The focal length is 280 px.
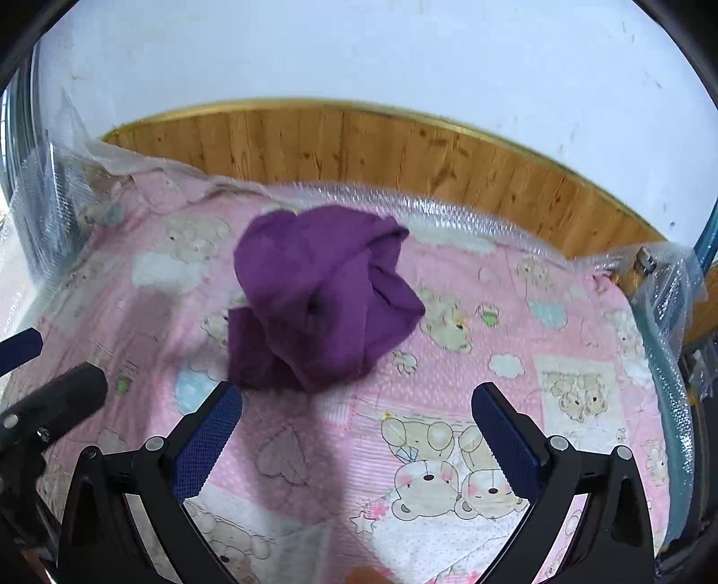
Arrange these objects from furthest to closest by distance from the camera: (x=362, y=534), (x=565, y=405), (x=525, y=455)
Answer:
(x=565, y=405), (x=362, y=534), (x=525, y=455)

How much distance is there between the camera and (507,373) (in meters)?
0.340

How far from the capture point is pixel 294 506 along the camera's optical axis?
0.218 m

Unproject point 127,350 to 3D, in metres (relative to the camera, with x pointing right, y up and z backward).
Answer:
(-0.333, -0.069, -0.290)

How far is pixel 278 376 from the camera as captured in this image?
306 millimetres

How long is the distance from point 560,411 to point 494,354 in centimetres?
14.5

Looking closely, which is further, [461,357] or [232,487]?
[461,357]

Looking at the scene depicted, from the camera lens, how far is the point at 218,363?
303 mm

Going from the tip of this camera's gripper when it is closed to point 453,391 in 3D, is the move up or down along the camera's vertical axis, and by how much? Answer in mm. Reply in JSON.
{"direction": "down", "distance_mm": 74}

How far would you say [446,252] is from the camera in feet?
1.574

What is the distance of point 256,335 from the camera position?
0.323m

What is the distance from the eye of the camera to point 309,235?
371 millimetres

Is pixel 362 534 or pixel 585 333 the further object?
pixel 585 333

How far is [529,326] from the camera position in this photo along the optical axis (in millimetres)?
397

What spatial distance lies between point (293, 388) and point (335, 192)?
404mm

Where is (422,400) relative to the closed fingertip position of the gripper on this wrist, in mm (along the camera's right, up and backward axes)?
(75, -80, -179)

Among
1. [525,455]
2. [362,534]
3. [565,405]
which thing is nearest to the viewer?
[525,455]

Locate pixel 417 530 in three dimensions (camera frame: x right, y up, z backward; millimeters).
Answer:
(61, -235, -207)

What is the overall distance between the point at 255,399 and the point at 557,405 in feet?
1.356

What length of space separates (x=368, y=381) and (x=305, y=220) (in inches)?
9.65

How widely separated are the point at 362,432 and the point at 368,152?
19.40 inches

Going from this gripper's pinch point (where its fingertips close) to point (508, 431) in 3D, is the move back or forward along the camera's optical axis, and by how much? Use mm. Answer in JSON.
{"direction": "back", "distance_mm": 48}

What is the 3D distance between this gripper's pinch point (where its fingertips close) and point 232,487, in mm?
227

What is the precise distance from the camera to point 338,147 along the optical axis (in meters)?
0.489

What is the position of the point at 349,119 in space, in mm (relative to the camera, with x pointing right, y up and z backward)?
(-17, 347, -440)

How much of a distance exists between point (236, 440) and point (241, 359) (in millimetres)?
98

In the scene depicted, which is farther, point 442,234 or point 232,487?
point 442,234
